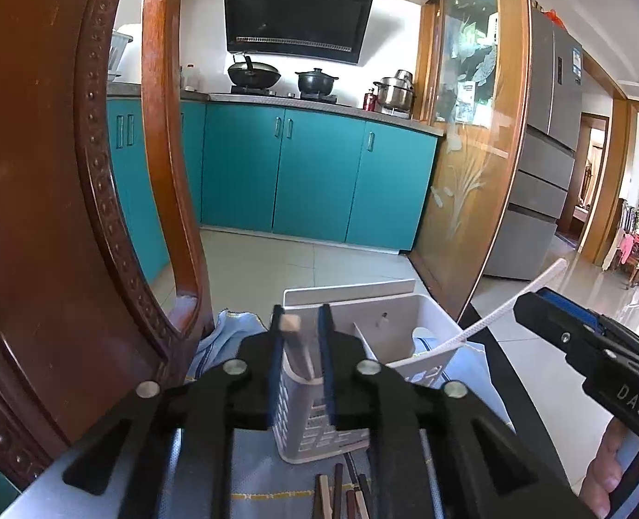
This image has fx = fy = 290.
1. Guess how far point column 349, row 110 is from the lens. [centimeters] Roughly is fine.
It's about 128 cm away.
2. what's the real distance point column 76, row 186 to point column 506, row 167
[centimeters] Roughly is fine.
About 113 cm apart.
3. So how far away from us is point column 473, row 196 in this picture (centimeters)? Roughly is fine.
Approximately 108 cm.
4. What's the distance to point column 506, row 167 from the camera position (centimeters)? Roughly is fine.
Maybe 84 cm.
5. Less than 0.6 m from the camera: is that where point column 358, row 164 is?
No.
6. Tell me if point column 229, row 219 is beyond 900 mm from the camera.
Yes.
